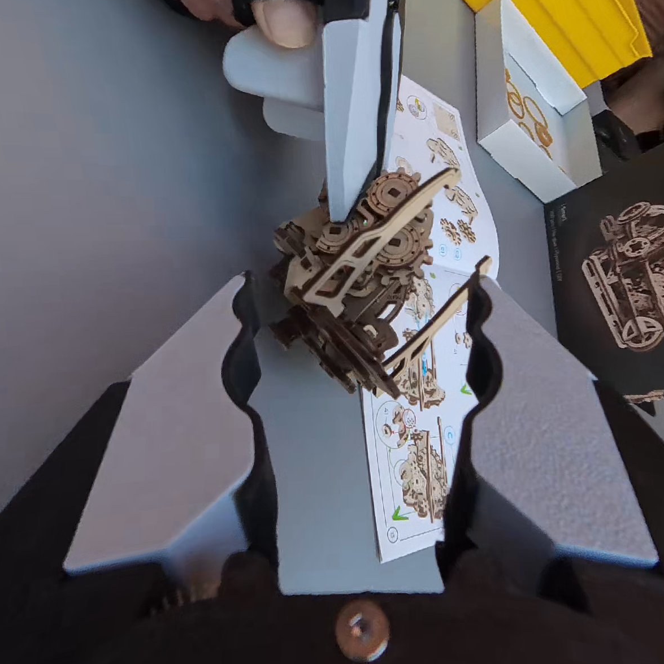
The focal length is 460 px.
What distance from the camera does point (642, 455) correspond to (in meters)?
0.07

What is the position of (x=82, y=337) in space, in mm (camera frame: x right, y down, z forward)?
(-80, 1, 155)

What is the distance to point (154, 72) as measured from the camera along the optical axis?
19.8 centimetres

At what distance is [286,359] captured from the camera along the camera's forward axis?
0.20m

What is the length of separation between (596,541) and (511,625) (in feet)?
0.07

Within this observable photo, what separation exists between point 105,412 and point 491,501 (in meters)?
0.07

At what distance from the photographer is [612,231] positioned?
1.123 feet

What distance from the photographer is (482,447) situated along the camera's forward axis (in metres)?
0.07

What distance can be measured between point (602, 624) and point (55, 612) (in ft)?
0.22

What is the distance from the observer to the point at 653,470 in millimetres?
69

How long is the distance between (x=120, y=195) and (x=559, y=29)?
0.48m

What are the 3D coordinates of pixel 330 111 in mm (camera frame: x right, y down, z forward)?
(0, -75, 152)

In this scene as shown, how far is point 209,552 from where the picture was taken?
0.07 meters

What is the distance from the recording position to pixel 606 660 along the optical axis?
4.7 centimetres

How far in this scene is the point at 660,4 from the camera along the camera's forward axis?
1164mm

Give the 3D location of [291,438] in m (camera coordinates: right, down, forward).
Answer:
(-0.015, 0.043, 0.190)

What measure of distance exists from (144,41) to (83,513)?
0.20 meters
